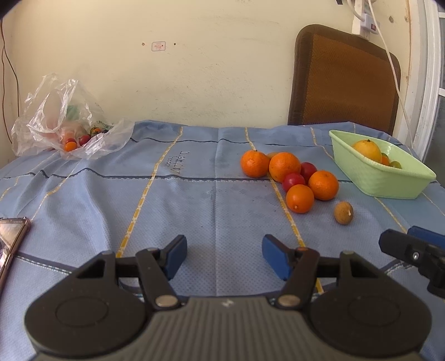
From this vantage point, how far off is the green basket seen at (x=384, y=183)? -> 8.6in
i need the depth for the loose oranges seen at (x=300, y=198) -> 7.9in
What is the depth value of point (x=303, y=145)? -> 16.5in
How far into the scene is the blue-clothed worktop seen at (x=111, y=194), counting from the camera? -> 8.8in
For this image, determine the depth of point (x=196, y=243). -> 6.7in
